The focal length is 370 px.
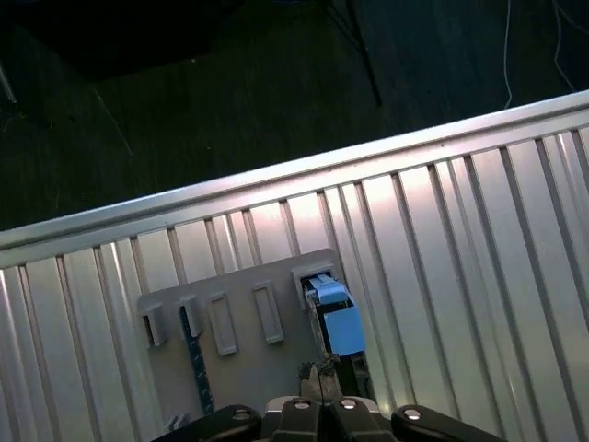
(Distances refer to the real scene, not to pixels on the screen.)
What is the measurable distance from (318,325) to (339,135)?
1.050 meters

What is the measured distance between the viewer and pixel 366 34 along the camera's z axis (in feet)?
4.050

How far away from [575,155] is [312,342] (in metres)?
0.338

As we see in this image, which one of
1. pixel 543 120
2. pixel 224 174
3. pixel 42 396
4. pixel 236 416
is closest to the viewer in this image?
pixel 236 416

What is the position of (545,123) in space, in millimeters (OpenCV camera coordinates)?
(267, -108, 383)

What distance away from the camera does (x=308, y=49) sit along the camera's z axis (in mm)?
1224

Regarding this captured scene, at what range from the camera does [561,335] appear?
0.370 m

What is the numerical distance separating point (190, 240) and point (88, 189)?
1.013 m

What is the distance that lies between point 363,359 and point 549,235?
0.931ft

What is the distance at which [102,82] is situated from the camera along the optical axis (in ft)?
3.961

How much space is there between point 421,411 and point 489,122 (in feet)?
1.178

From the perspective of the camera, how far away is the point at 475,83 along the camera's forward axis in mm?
1225

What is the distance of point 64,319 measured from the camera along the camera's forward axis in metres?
0.366

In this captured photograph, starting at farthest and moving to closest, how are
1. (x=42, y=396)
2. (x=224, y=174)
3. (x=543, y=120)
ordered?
(x=224, y=174) > (x=543, y=120) > (x=42, y=396)

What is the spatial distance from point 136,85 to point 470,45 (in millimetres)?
1145

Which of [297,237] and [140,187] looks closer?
[297,237]

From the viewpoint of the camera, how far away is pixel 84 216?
14.65 inches

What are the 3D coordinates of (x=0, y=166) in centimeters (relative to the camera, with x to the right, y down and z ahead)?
(-98.4, -19.7, 120.4)

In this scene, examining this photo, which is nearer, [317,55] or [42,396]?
[42,396]

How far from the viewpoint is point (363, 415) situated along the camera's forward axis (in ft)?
0.346

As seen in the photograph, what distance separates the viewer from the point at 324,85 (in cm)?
121.5

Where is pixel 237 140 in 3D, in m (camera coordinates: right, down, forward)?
(-0.187, -0.279, 1.200)

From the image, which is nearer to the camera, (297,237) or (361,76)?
(297,237)
